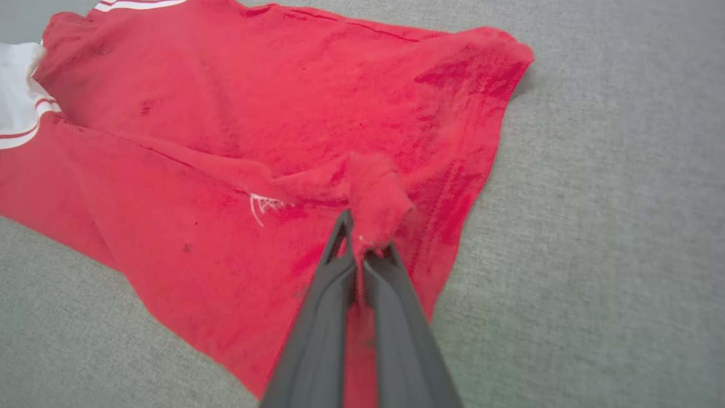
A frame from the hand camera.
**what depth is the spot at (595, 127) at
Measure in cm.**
About 15.9 cm.

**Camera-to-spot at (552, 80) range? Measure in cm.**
About 17.6 cm.

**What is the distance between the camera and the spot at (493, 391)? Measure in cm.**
About 12.0 cm.

